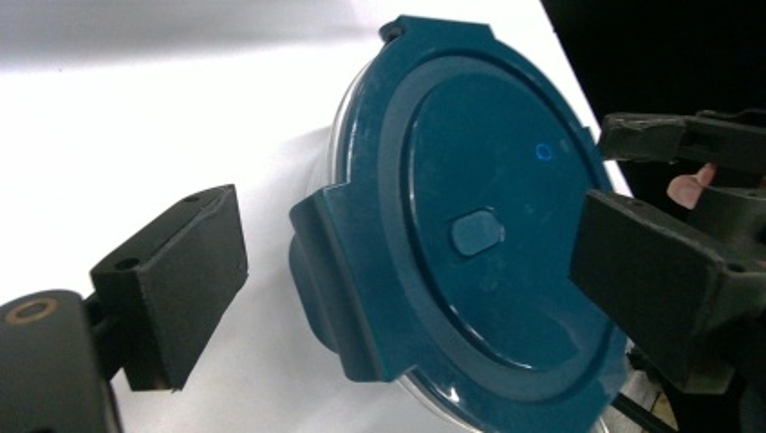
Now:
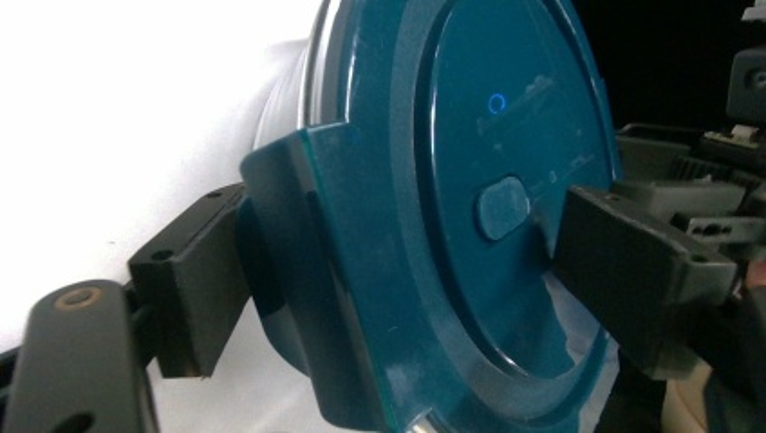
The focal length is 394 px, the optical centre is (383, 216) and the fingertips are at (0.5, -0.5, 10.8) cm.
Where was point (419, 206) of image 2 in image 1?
[405, 234]
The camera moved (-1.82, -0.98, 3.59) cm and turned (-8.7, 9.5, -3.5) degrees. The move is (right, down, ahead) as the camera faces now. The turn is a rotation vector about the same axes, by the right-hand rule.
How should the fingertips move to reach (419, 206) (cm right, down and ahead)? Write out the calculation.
In image 1: (405, 234)
Lens distortion: small
With the camera's turn undone = (405, 234) rotated by (8.7, -9.5, 3.5) degrees = (340, 173)
Shift in x = 340 - 419 = -79 px
Pixels from centre = 340 - 383 = -43 px
Depth = (focal length × move right - pixels from centre × move ahead) / shift = (394 × (-1.82) - (-43) × 3.59) / (-79) = (-717.08 - (-154.37)) / (-79) = -562.71 / (-79) = 7.1 cm
Right of the camera = (x - centre x) × depth / focal length = (419 - 383) × 7.1 / 394 = 0.6 cm
Down from the camera = (y - centre y) × depth / focal length = (206 - 216) × 7.1 / 394 = -0.2 cm
From the fingertips = (right, down, depth) - fingertips = (0.6, -0.2, 7.1) - (0.5, -0.5, 10.8) = (0.1, 0.3, -3.7) cm
Between the fingers? maybe
